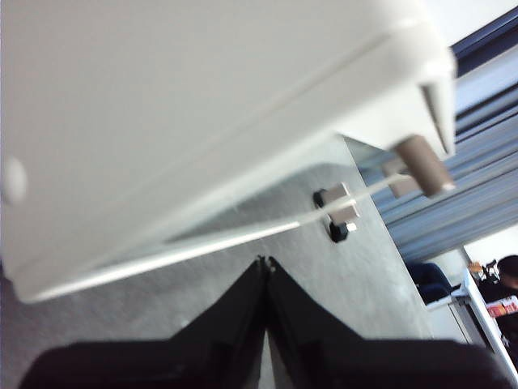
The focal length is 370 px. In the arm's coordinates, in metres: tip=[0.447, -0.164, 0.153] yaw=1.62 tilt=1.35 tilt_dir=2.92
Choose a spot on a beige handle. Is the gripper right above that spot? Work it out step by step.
Beige handle: at (426, 162)
Spot straight below the gripper: below the image
Gap right in the image ≈ 0.042 m
Gap up in the image ≈ 0.061 m
Image right, in the arm's axes = (cos(yaw), sin(yaw)) = (cos(1.62), sin(1.62)) = (-0.049, 0.999)
Image up, in the arm's axes = (-sin(yaw), cos(yaw)) = (-0.999, -0.049)
Move = gap right × image right + gap up × image up = 0.042 × (-0.049, 0.999) + 0.061 × (-0.999, -0.049) = (-0.063, 0.039) m
Target = tip + move = (0.447, -0.164) + (-0.063, 0.039) = (0.384, -0.125) m
Distance to move = √((-0.063)² + 0.039²) = 0.074 m
Lined up (within 0.02 m)? 0.074 ≥ 0.02, so no
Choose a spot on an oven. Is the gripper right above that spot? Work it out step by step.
Oven: at (178, 121)
Spot straight below the gripper: below the image
Gap right in the image ≈ -0.055 m
Gap up in the image ≈ 0.022 m
Image right, in the arm's axes = (cos(yaw), sin(yaw)) = (cos(1.62), sin(1.62)) = (-0.049, 0.999)
Image up, in the arm's axes = (-sin(yaw), cos(yaw)) = (-0.999, -0.049)
Move = gap right × image right + gap up × image up = -0.055 × (-0.049, 0.999) + 0.022 × (-0.999, -0.049) = (-0.019, -0.056) m
Target = tip + move = (0.447, -0.164) + (-0.019, -0.056) = (0.428, -0.220) m
Distance to move = √((-0.019)² + (-0.056)²) = 0.059 m
Lined up (within 0.02 m)? 0.059 ≥ 0.02, so no
